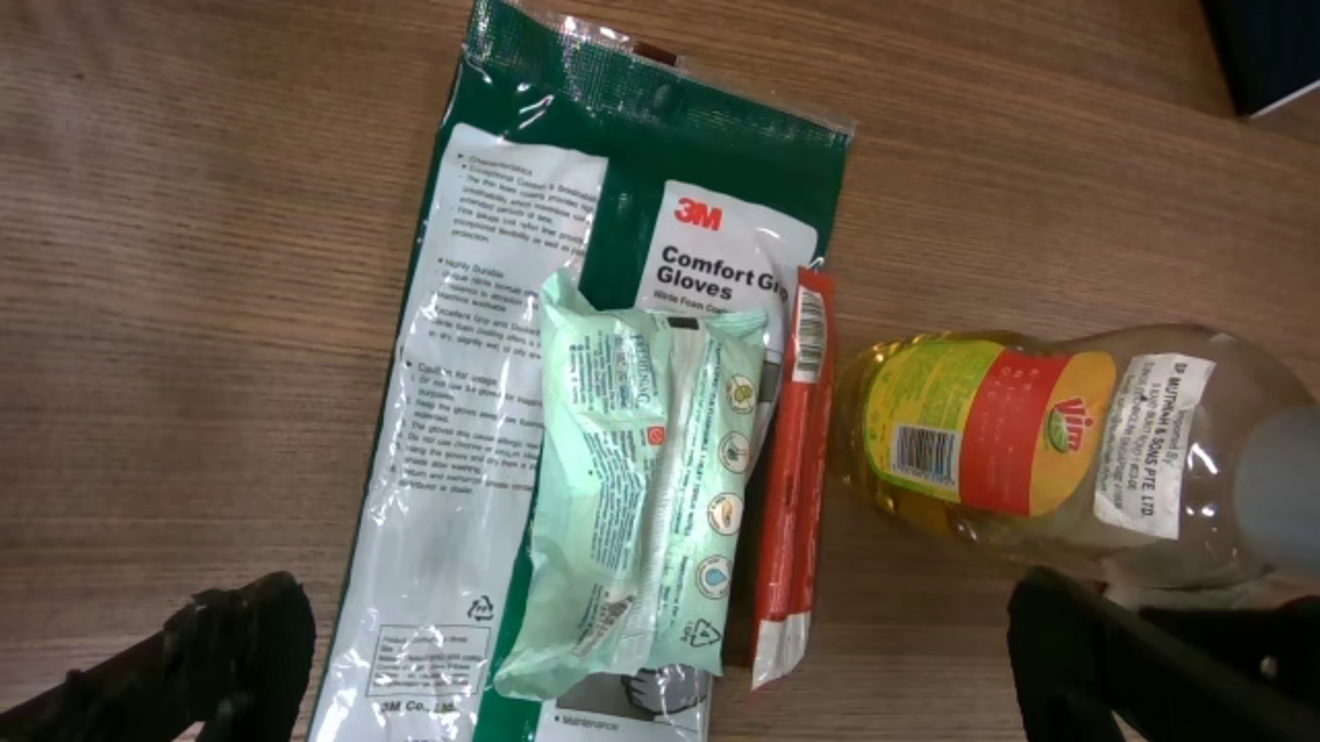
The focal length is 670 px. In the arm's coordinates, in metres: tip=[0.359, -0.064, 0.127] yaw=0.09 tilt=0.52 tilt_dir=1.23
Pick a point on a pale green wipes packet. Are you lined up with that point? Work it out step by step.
Pale green wipes packet: pixel (628, 495)
Spot straight below the gripper: (577, 490)
Error right in the image ≈ 0.013 m
Error up in the image ≈ 0.000 m
Image right, in the arm's axes = (cos(yaw), sin(yaw)) = (cos(0.09), sin(0.09)) = (0.996, 0.090)
Image up, in the arm's axes = (-sin(yaw), cos(yaw)) = (-0.090, 0.996)
Move = error right * image right + error up * image up = 0.013 * (0.996, 0.090) + 0.000 * (-0.090, 0.996) = (0.013, 0.001) m
New position = tip + move = (0.359, -0.064) + (0.013, 0.001) = (0.372, -0.063) m
Distance to move = sqrt(0.013^2 + 0.001^2) = 0.013 m
Lined up (within 0.02 m)? 0.013 < 0.02, so yes
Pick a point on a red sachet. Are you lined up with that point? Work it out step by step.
Red sachet: pixel (795, 475)
Spot straight below the gripper: (577, 490)
Error right in the image ≈ 0.076 m
Error up in the image ≈ 0.001 m
Image right, in the arm's axes = (cos(yaw), sin(yaw)) = (cos(0.09), sin(0.09)) = (0.996, 0.090)
Image up, in the arm's axes = (-sin(yaw), cos(yaw)) = (-0.090, 0.996)
Move = error right * image right + error up * image up = 0.076 * (0.996, 0.090) + 0.001 * (-0.090, 0.996) = (0.076, 0.008) m
New position = tip + move = (0.359, -0.064) + (0.076, 0.008) = (0.435, -0.056) m
Distance to move = sqrt(0.076^2 + 0.008^2) = 0.076 m
Lined up (within 0.02 m)? 0.076 >= 0.02, so no
